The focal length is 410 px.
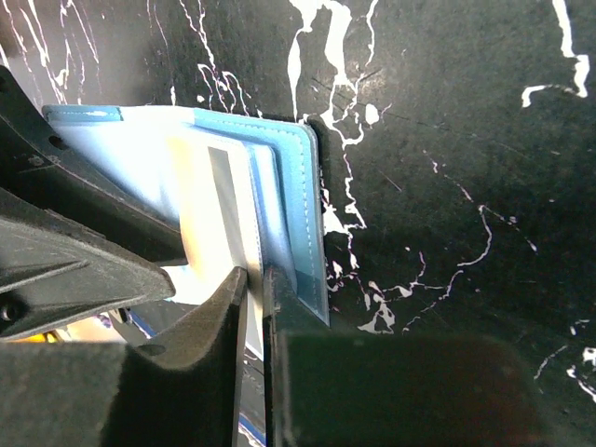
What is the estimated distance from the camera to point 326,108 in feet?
0.362

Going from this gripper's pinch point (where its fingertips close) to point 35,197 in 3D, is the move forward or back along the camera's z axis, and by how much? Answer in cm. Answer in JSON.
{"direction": "forward", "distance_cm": 2.3}

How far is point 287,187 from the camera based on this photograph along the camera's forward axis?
0.431 feet

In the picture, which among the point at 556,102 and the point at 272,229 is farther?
the point at 272,229

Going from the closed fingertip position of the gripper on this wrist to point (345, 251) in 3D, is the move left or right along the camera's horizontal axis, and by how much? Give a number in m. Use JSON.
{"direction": "right", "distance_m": 0.031}

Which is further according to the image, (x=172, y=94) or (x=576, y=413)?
(x=172, y=94)

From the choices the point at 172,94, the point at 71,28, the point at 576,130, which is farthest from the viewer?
the point at 71,28

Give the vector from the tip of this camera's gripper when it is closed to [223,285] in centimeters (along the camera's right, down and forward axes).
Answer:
(-0.6, -0.1, -3.0)

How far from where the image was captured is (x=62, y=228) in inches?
5.77

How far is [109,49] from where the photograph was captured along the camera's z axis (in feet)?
0.578

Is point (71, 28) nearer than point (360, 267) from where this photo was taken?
No

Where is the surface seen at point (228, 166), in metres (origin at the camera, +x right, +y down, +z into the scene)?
(-0.024, -0.019, 0.136)

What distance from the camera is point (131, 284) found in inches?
6.19

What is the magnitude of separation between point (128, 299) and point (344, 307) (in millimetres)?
87

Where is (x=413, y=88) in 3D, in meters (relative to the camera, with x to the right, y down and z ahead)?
(0.026, -0.030, 0.092)

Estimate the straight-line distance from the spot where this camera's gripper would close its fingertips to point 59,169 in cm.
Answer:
9.8

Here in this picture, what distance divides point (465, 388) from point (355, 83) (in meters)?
0.085

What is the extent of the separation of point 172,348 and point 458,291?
73 mm

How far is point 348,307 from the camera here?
13.9 centimetres

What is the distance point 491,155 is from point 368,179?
3.2cm

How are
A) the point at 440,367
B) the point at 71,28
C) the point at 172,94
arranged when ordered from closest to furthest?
the point at 440,367
the point at 172,94
the point at 71,28

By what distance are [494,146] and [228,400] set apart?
0.077m

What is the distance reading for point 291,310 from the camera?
97 mm

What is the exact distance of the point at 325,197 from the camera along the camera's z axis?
125mm

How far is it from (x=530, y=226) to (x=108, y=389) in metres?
0.086

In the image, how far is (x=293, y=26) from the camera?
0.349 ft

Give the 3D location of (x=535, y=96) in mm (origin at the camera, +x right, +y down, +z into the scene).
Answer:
(44, -24, 77)
